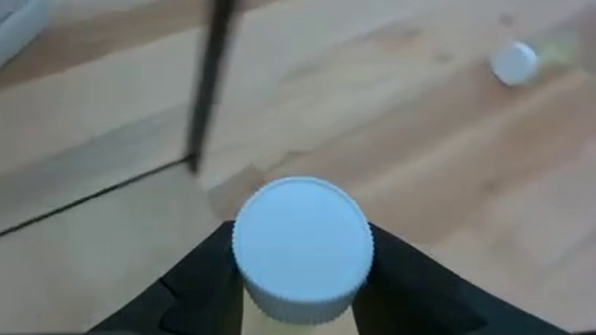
deeper object, the white-capped bottle at 302,248 vs pixel 467,157: pixel 467,157
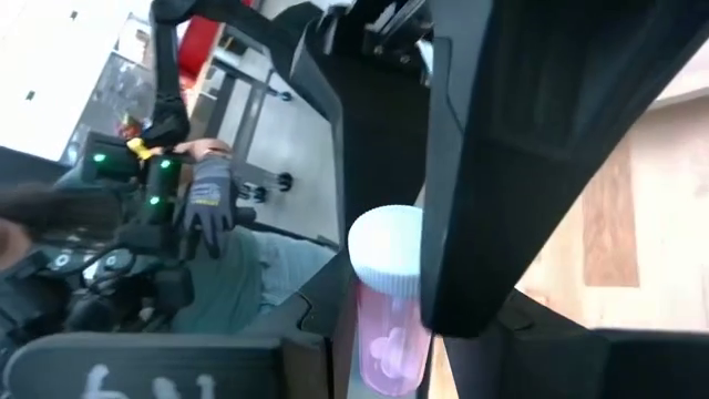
deeper object, pixel 550,70 vs the pink bottle at 387,321: the pink bottle at 387,321
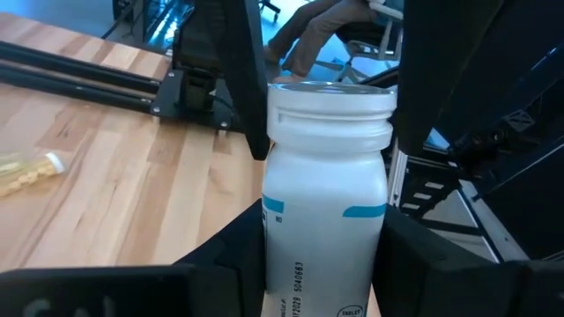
deeper object, pixel 234,21 vs pixel 551,211: pixel 551,211
